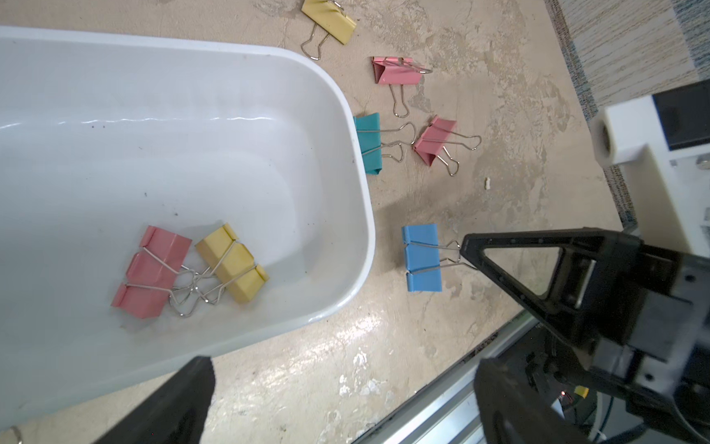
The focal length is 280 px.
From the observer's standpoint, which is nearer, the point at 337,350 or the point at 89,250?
the point at 89,250

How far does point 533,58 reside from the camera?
1.317 feet

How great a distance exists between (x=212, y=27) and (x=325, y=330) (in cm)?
24.5

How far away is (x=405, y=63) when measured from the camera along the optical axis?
286 mm

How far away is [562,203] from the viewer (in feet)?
1.272

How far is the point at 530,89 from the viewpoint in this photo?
1.279 feet

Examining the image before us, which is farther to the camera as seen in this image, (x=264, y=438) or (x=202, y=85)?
(x=264, y=438)

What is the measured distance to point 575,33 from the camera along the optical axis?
18.96 inches

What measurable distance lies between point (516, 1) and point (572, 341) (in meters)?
0.453

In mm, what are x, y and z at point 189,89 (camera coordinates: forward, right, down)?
(176, -108, -82)

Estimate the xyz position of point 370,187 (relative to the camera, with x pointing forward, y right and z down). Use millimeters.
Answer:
(257, 14, -31)

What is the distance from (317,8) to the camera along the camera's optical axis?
24.4 cm

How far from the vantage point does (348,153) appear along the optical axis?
191mm

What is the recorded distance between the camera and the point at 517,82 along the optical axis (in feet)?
1.239

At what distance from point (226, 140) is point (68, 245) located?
0.368 ft

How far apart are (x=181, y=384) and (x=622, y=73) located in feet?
2.199

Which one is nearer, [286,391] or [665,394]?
[665,394]

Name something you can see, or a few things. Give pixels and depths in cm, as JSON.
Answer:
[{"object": "white storage box", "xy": [350, 153], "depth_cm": 18.8}, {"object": "pink binder clip", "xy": [154, 269], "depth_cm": 17.3}]
